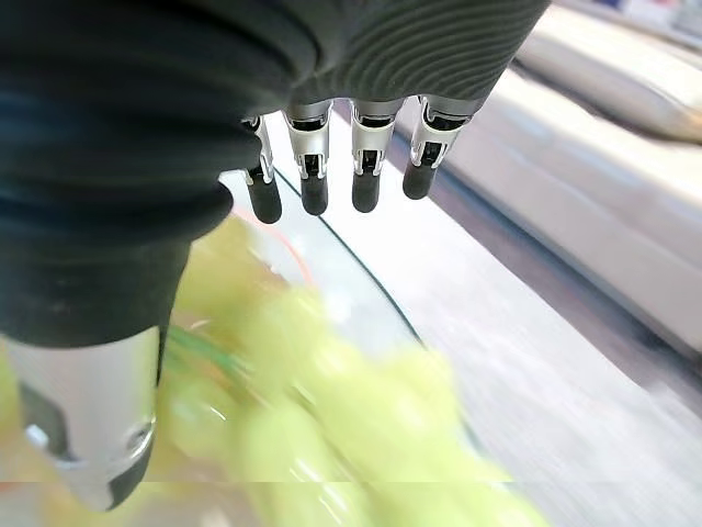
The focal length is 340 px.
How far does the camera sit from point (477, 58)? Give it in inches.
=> 2.9 in
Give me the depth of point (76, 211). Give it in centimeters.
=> 5.2 cm
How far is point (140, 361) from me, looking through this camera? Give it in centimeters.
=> 7.3 cm
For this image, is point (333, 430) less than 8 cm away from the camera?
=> no
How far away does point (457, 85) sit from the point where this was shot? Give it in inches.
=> 3.3 in
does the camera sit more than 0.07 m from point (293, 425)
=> yes
